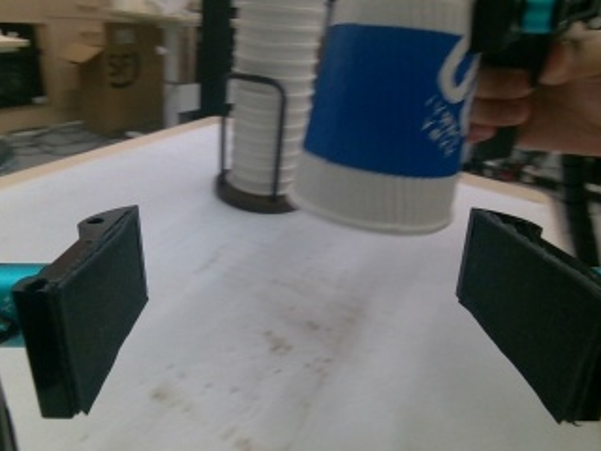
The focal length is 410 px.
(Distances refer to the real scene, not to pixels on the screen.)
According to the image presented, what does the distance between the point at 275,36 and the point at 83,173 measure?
0.26 m

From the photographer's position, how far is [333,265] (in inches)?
13.48

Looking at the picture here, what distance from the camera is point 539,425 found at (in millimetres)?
231

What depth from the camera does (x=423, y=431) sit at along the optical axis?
0.21 meters

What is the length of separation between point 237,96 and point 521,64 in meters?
0.25

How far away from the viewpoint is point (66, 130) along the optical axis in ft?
8.26

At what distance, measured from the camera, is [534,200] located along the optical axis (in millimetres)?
561

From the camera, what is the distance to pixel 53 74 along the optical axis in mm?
2483

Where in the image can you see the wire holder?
(256,203)

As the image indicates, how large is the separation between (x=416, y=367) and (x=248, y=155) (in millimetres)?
249

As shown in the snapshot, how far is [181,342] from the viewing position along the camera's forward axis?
0.24 m

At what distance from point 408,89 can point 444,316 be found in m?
0.20

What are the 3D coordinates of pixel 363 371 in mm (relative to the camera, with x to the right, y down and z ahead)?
(36, 86, 244)

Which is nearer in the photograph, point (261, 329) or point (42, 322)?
point (42, 322)

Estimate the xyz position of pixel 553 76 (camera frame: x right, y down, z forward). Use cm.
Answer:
(12.1, -7.2, 20.7)

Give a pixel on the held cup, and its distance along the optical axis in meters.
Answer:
[384,113], 0.155 meters

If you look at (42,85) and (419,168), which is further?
(42,85)

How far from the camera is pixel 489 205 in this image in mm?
520

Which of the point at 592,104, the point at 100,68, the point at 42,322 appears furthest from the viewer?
the point at 100,68
